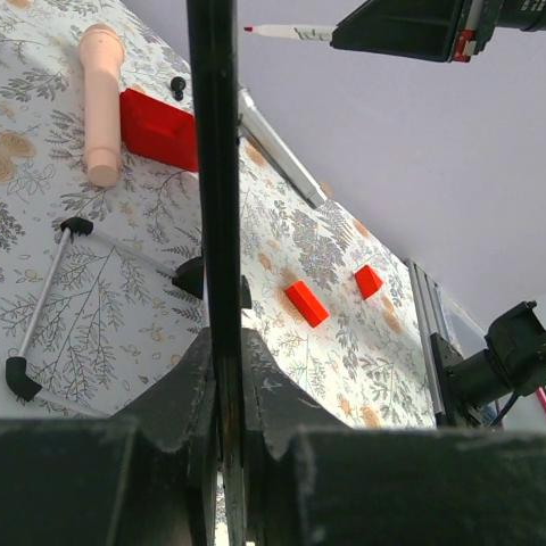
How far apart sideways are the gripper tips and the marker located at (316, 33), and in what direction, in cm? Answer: Just about 6.0 cm right.
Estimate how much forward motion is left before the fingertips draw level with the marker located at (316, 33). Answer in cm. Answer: Roughly 28.2 cm ahead of the tips.
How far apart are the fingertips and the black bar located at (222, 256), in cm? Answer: 7.2 cm in a straight line.
